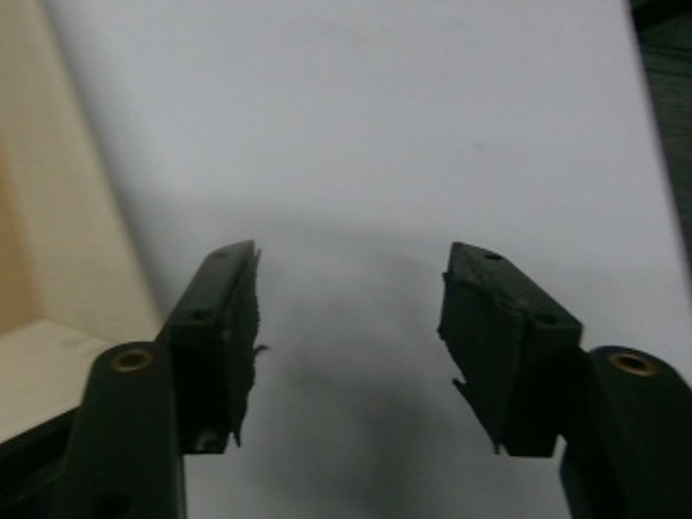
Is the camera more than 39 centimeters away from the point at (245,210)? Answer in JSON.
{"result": false}
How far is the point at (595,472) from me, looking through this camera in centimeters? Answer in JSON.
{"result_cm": 6.4}
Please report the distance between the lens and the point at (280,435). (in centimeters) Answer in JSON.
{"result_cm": 13.8}
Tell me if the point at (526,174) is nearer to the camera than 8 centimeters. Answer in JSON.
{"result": false}
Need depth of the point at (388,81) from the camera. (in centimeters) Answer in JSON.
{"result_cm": 19.9}
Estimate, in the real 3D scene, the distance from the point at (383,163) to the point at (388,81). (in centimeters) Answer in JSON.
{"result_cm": 4.2}
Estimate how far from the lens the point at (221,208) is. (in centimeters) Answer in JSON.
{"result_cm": 16.5}
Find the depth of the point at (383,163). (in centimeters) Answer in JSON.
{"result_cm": 18.1}
